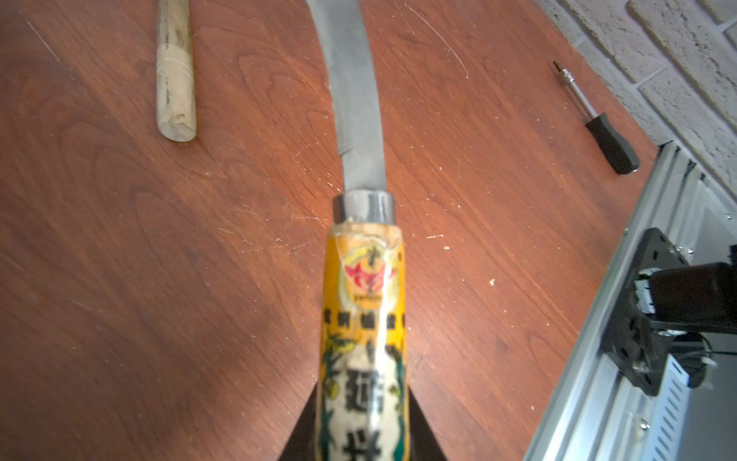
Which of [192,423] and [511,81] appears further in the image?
[511,81]

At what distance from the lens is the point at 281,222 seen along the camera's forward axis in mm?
205

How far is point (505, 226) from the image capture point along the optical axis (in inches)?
10.85

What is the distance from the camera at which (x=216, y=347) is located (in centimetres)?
17.2

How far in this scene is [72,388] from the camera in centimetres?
14.7

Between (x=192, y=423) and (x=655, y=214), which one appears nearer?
(x=192, y=423)

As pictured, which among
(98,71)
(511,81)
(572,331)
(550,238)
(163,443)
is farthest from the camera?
(511,81)

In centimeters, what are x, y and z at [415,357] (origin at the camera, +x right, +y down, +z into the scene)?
(4.3, 9.1, 21.0)

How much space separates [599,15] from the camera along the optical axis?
41.7cm

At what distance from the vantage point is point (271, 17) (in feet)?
0.830

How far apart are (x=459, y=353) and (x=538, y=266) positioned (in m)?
0.133

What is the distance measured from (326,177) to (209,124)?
10.0cm

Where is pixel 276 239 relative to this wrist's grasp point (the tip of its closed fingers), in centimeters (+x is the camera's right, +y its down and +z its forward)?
(-6.7, -4.9, 10.6)

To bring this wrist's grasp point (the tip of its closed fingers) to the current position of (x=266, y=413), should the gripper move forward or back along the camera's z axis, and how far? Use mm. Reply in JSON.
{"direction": "forward", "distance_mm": 76}

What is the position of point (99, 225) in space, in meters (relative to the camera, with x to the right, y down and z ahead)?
(-0.173, -0.008, 0.170)

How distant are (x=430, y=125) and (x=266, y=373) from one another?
26.5 centimetres

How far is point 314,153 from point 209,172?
0.275 feet

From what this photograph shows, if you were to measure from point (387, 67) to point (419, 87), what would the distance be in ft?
0.134

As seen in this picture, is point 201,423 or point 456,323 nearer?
point 201,423

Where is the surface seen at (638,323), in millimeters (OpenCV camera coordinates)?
(301, 87, 281)

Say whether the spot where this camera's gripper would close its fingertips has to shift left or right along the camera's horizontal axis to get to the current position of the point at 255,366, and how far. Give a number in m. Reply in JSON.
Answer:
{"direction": "left", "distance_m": 0.073}

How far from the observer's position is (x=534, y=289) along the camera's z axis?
0.265m

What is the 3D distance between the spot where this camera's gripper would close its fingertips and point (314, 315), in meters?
0.106

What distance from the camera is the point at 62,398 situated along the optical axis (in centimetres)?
14.5

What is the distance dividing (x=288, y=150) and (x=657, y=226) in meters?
0.490

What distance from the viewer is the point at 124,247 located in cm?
17.1

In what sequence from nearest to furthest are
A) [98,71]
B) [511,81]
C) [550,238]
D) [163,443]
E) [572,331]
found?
1. [163,443]
2. [98,71]
3. [572,331]
4. [550,238]
5. [511,81]
